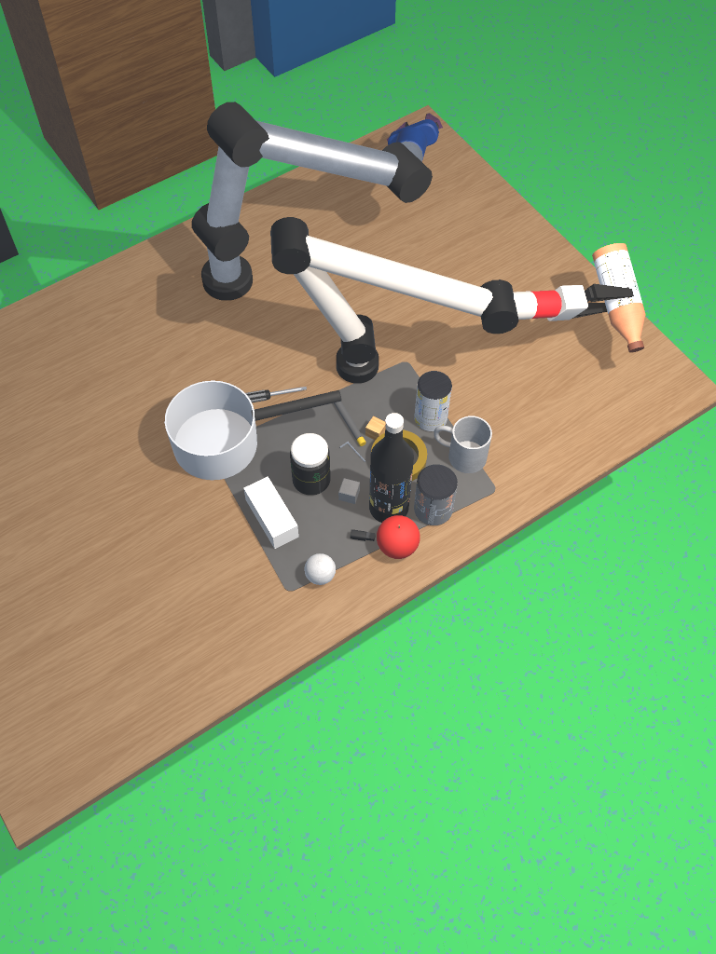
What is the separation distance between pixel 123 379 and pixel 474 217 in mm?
867

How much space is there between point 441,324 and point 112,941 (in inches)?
63.38

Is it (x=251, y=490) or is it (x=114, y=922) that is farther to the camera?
(x=114, y=922)

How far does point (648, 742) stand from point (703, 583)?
49.2 centimetres

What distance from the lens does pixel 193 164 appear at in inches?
146.20

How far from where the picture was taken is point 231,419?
2115mm

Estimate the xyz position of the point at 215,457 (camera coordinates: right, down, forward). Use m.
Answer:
(-0.265, -0.036, 1.976)

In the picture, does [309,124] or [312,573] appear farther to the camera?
[309,124]

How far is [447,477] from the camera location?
1929mm

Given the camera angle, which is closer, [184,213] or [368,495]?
[368,495]

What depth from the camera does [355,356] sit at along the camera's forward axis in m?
2.092

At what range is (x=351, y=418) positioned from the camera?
2.107 metres

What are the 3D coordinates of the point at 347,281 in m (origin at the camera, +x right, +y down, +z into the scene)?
(-0.023, -0.424, 2.301)

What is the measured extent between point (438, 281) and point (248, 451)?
1.588 feet

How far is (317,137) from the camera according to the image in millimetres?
2035

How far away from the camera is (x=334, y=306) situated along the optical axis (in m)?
1.973

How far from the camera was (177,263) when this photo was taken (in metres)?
2.325
